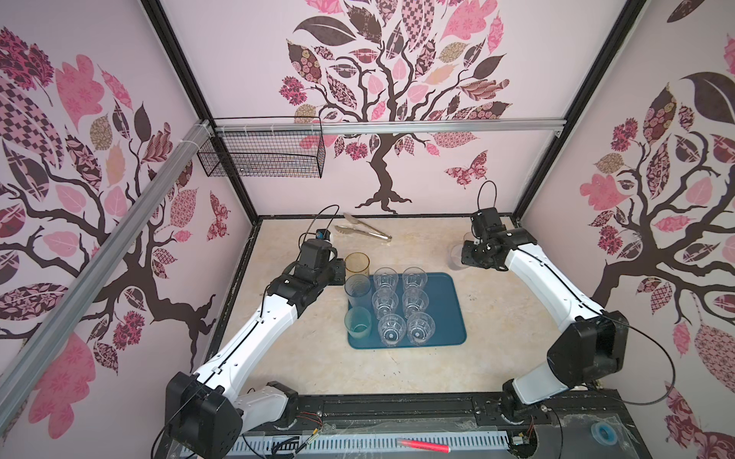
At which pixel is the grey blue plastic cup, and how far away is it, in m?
(357, 287), 0.921 m
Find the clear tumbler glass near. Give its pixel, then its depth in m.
(413, 300), 0.945 m
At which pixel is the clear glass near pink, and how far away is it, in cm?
(385, 278), 101.1 cm
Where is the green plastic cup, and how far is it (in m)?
(358, 319), 0.868 m
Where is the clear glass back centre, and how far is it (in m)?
(420, 327), 0.898 m
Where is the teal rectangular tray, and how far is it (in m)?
(414, 309), 0.940 m
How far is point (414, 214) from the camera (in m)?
1.256
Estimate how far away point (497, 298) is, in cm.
98.3
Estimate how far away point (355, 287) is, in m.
0.915
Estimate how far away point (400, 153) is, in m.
1.051
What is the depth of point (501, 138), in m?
1.016
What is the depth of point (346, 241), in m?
1.156
